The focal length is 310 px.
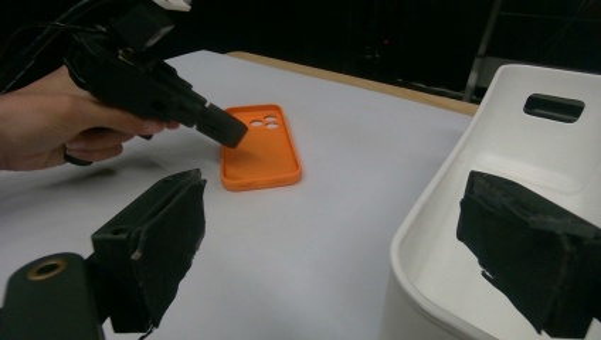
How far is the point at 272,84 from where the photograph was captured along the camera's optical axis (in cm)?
49.7

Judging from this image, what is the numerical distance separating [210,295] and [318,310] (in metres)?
0.068

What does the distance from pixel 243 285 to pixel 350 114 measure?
0.276m

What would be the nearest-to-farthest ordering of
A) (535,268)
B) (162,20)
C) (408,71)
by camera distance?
(535,268) < (162,20) < (408,71)

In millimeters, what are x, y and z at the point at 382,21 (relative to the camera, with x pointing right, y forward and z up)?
(494, 1845, 886)

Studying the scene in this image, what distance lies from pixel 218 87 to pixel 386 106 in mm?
260

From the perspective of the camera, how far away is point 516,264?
0.236 ft

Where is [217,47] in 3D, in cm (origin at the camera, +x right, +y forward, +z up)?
(-40.1, 149.4, 59.2)

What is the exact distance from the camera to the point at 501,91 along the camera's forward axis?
27.0cm

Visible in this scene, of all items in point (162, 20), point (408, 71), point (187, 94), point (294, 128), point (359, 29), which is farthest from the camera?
point (408, 71)

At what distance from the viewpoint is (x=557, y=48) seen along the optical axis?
4.722 ft

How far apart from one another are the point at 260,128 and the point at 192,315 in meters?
0.231

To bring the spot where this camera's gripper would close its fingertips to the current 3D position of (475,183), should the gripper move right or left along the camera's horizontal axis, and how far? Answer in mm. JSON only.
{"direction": "right", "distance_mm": 41}

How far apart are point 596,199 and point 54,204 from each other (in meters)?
0.448

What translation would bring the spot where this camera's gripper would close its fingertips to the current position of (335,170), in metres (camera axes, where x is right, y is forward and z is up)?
(0.026, 0.189, 0.005)

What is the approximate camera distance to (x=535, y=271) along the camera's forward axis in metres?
0.067

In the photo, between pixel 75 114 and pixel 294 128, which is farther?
pixel 294 128

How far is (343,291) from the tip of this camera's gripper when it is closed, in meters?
0.111

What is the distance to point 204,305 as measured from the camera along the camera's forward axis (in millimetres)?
187

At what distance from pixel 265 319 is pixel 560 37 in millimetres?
1872

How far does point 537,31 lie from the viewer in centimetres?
141.0

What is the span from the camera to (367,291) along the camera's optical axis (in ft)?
0.640

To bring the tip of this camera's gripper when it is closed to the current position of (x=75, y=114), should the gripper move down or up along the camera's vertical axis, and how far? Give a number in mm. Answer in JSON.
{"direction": "up", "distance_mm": 46}

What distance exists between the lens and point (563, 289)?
0.061 meters

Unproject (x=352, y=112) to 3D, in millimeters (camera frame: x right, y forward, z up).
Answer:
(70, 410, 75)

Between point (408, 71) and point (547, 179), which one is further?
point (408, 71)
